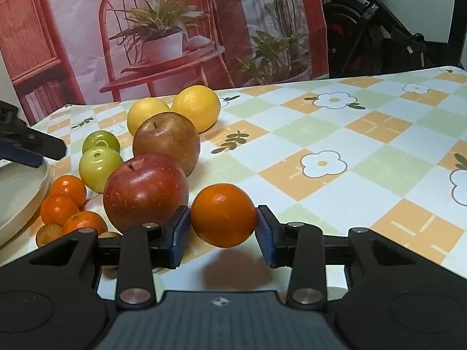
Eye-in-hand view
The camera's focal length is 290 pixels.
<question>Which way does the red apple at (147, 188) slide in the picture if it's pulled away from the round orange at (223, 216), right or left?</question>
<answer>Left.</answer>
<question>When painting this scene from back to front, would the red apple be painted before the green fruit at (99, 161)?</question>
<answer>No.</answer>
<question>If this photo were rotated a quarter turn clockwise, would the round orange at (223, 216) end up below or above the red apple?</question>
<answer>Below.</answer>
